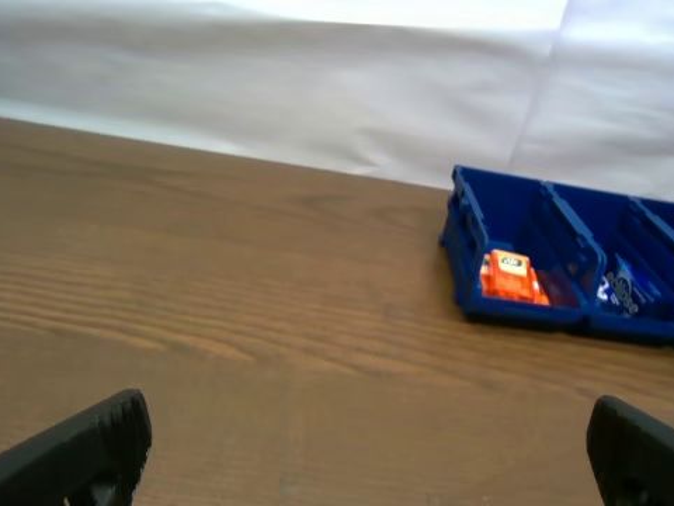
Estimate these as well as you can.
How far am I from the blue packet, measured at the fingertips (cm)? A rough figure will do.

39 cm.

